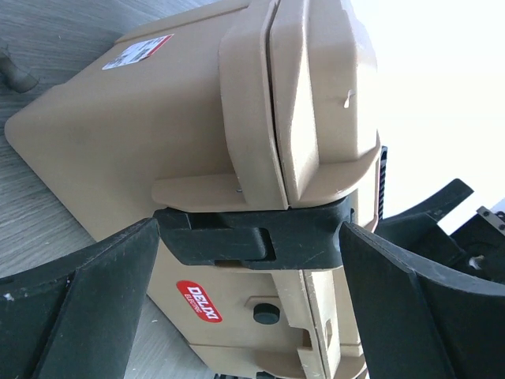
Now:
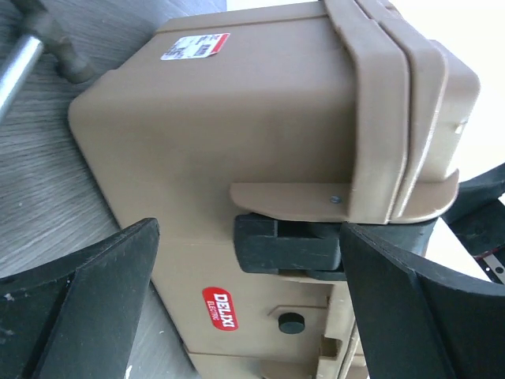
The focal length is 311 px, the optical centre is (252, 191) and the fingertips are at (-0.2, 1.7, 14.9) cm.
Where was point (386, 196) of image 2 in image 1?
[271, 180]
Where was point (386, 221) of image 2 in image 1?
[286, 206]
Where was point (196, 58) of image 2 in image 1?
[129, 64]
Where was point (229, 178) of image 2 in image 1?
[152, 176]
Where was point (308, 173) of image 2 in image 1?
[213, 164]
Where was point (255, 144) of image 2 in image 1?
[159, 141]
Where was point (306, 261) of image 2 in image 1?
[231, 251]
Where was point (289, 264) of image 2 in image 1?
[218, 255]
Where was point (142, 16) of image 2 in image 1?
[108, 28]
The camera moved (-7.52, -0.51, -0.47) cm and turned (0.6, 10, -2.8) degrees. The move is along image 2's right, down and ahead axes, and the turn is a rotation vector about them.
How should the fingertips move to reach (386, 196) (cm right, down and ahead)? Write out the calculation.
Same point in image 1: (271, 180)
Lens distortion: small
Corrected for the turn = (271, 180) rotated by (-0.6, -10, 2.8) degrees = (217, 183)
Disparity in x = 217 - 386 = -169 px
Pixels from centre = 217 - 252 = -35 px
Depth = (focal length * move right - pixels from centre * move ahead) / disparity = (311 * (-7.52) - (-35) * (-0.47)) / (-169) = (-2338.72 - 16.45) / (-169) = -2355.17 / (-169) = 13.9 cm
Right of the camera = (x - centre x) * depth / focal length = (386 - 252) * 13.9 / 311 = 6.0 cm
Down from the camera = (y - centre y) * depth / focal length = (196 - 191) * 13.9 / 311 = 0.2 cm
From the fingertips = (right, down, depth) - fingertips = (6.0, 0.2, 13.9) - (-0.2, 1.7, 14.9) = (6.2, -1.5, -1.0) cm
Between the fingers? no
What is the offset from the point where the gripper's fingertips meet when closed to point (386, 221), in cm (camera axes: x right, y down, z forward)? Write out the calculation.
Same point in image 1: (286, 206)
Lens distortion: small
Corrected for the turn = (286, 206) rotated by (-0.6, -10, 2.8) degrees = (231, 210)
Disparity in x = 231 - 386 = -155 px
Pixels from centre = 231 - 252 = -21 px
Depth = (focal length * move right - pixels from centre * move ahead) / disparity = (311 * (-7.52) - (-21) * (-0.47)) / (-155) = (-2338.72 - 9.87) / (-155) = -2348.59 / (-155) = 15.2 cm
Right of the camera = (x - centre x) * depth / focal length = (386 - 252) * 15.2 / 311 = 6.5 cm
Down from the camera = (y - centre y) * depth / focal length = (221 - 191) * 15.2 / 311 = 1.5 cm
From the fingertips = (right, down, depth) - fingertips = (6.5, 1.5, 15.2) - (-0.2, 1.7, 14.9) = (6.7, -0.2, 0.3) cm
Between the fingers? no
